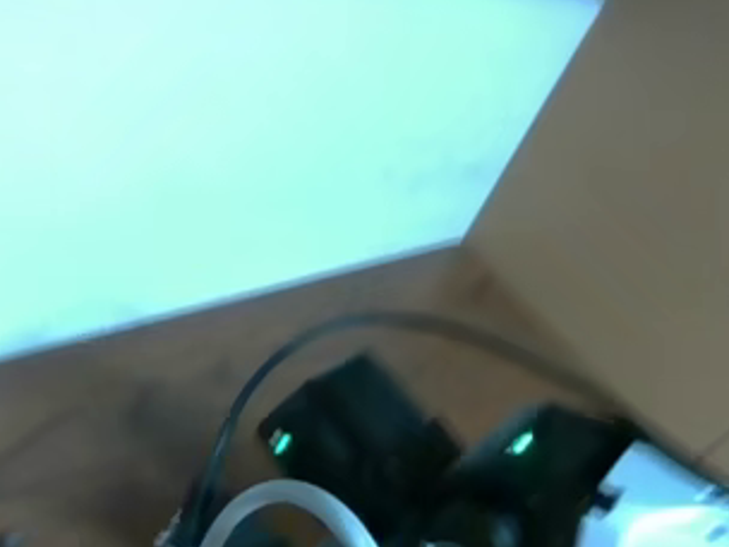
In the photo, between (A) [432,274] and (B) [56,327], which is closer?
(B) [56,327]

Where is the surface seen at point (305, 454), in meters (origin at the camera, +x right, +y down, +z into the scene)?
(-0.027, 0.084, 0.357)

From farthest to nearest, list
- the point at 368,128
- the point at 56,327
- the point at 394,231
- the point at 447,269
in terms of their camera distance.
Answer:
1. the point at 447,269
2. the point at 394,231
3. the point at 368,128
4. the point at 56,327

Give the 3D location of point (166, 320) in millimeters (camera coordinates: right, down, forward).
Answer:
(-184, 44, 731)

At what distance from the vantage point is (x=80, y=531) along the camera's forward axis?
54.3 cm

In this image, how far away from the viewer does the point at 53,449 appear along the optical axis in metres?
0.58

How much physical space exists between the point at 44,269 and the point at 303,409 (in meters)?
0.32

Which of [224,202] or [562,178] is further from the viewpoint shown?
[562,178]

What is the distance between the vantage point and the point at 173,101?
55.8 cm

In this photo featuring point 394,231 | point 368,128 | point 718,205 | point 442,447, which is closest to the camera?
point 442,447

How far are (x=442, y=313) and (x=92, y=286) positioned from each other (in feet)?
1.40

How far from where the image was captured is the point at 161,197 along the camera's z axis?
62.1cm

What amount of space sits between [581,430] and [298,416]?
127mm

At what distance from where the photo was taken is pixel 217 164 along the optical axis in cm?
63.7

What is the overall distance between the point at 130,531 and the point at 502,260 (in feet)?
2.04

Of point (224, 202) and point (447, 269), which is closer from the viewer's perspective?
point (224, 202)

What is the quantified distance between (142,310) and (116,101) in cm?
23.8

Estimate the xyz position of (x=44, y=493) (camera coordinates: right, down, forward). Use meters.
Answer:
(-0.228, 0.157, 0.554)

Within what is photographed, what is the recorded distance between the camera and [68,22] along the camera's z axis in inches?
18.19

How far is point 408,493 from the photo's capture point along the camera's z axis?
12.92 inches

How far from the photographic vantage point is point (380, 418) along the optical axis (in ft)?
1.15

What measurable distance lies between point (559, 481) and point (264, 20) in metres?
0.40

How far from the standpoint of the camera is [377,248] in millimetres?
927
